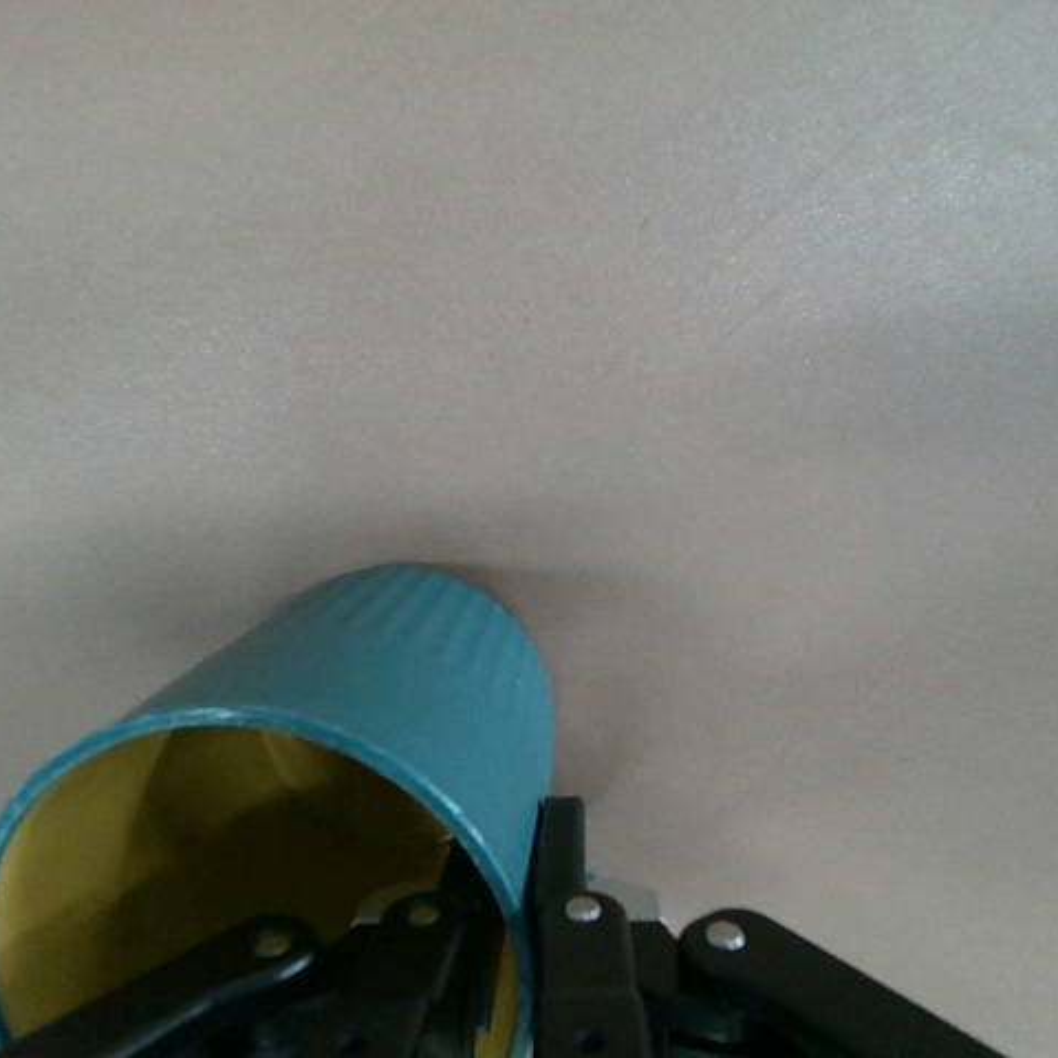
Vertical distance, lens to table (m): 0.198
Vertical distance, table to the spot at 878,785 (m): 0.000
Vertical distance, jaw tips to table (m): 0.046
